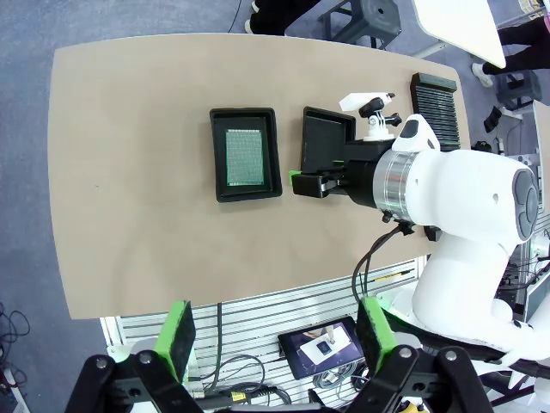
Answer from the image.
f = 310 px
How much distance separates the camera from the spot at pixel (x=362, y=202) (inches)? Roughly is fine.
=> I'd estimate 16 inches.
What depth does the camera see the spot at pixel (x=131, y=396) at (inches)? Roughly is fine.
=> Maybe 4 inches.
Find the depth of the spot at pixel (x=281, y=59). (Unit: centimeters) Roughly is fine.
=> 67 centimeters or so.
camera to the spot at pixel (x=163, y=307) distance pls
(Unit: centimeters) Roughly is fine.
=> 61 centimeters.
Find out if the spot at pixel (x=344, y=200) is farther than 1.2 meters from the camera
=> no
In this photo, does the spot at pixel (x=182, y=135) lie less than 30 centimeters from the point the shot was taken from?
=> no
